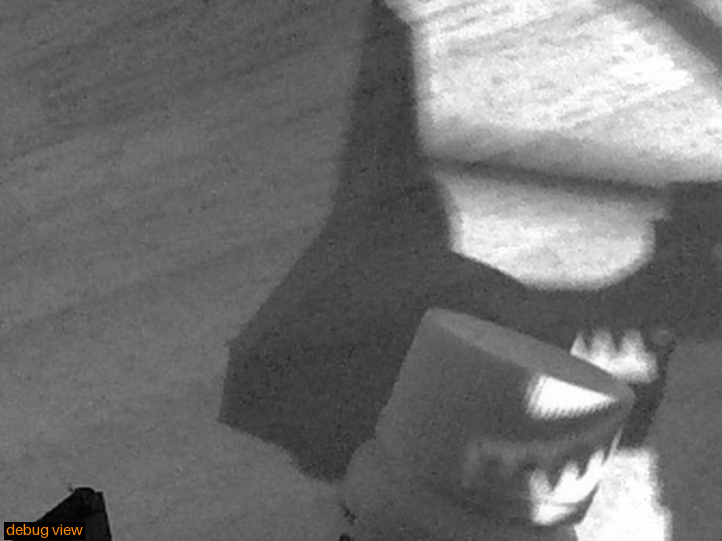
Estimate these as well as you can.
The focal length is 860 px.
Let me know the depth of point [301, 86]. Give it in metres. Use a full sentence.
Point [301, 86] appears at a camera distance of 0.117 meters.
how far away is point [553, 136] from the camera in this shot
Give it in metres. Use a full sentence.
The z-distance from the camera to point [553, 136] is 0.116 meters.
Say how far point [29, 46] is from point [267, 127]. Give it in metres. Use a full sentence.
The distance from point [29, 46] to point [267, 127] is 0.034 meters.
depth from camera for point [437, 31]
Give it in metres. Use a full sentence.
From the viewpoint of this photo, point [437, 31] is 0.115 meters away.
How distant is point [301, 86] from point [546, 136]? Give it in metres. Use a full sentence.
The straight-line distance between point [546, 136] and point [301, 86] is 0.033 meters.
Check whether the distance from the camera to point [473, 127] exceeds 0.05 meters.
yep
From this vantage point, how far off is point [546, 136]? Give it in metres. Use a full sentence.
The estimated depth of point [546, 136] from the camera is 0.116 meters.
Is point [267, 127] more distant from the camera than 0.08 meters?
yep
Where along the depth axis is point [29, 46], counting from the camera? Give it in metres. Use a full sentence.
The distance between the camera and point [29, 46] comes out to 0.118 meters.
